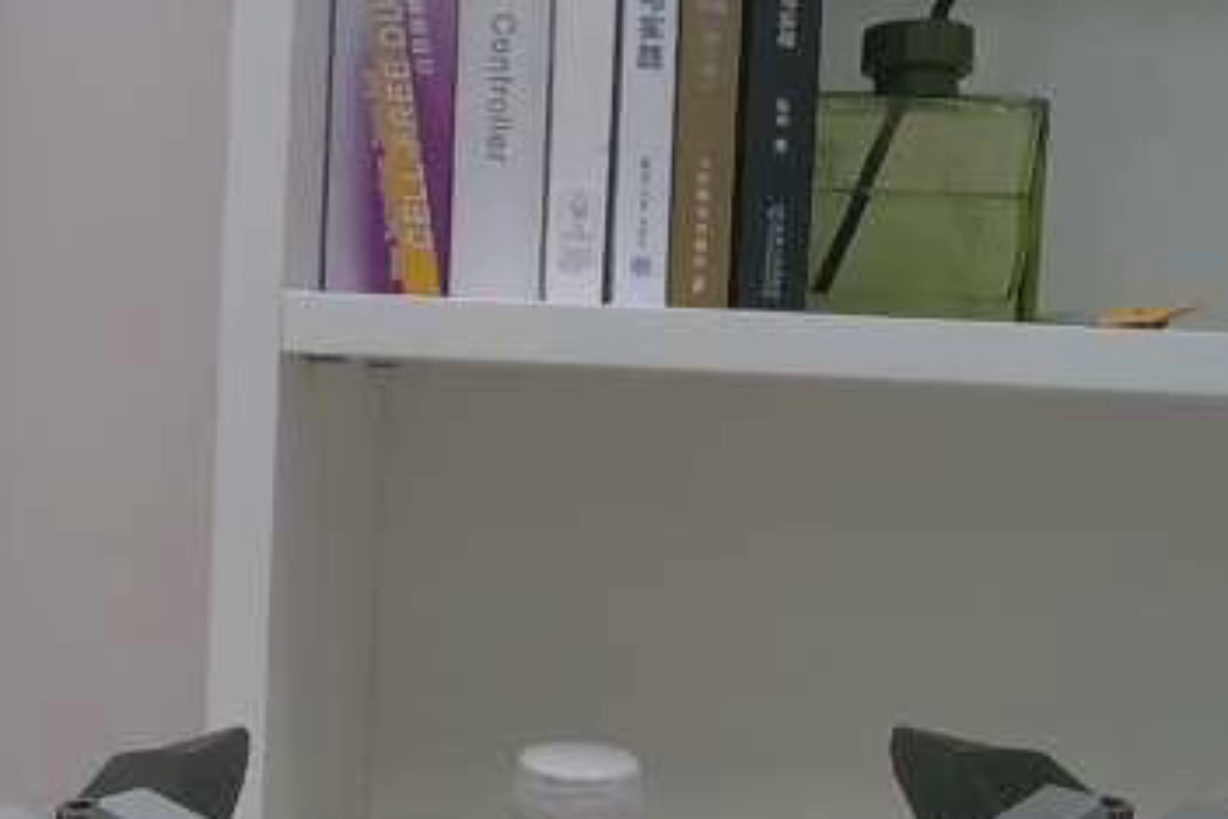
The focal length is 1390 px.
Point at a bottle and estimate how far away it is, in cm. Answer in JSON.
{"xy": [579, 789], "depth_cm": 42.3}
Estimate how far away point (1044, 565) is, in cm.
63.1
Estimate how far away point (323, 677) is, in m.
0.510
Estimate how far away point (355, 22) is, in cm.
45.6
